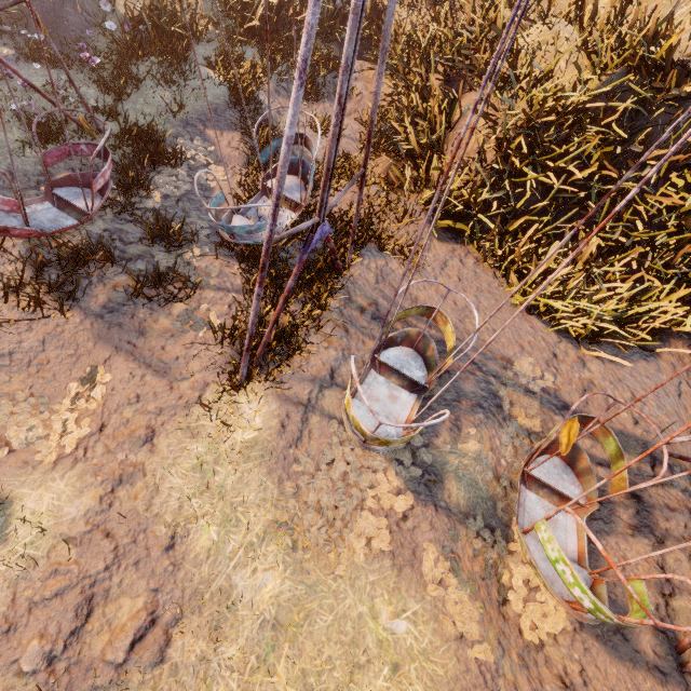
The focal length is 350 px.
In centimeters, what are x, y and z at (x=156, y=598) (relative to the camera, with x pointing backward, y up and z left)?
(-323, -237, 177)

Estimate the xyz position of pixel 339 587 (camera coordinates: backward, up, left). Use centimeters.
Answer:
(-382, -268, 7)

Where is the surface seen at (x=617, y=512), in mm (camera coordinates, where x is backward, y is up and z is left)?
(-4992, -2410, -3924)

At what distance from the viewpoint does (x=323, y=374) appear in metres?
5.06

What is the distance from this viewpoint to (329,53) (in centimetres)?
1161

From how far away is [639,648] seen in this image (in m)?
3.93

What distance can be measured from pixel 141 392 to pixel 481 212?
7437 mm

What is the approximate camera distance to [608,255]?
741cm

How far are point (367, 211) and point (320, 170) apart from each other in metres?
1.93

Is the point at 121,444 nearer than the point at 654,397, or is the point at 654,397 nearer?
the point at 121,444

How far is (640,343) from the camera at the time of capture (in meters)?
6.54

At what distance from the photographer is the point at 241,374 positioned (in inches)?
173

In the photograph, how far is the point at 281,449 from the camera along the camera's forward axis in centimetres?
424

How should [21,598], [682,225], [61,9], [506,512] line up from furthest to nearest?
[61,9] > [682,225] > [506,512] > [21,598]

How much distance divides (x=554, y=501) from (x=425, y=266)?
4587mm

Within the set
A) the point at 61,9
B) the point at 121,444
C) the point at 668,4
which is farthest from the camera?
the point at 61,9

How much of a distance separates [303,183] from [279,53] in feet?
22.6

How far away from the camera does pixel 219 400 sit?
14.6ft

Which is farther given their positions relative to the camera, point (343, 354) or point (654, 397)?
point (654, 397)

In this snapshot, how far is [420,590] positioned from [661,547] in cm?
351

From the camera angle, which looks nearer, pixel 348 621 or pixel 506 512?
pixel 348 621

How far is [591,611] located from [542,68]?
10.2m

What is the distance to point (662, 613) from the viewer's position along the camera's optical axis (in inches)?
164
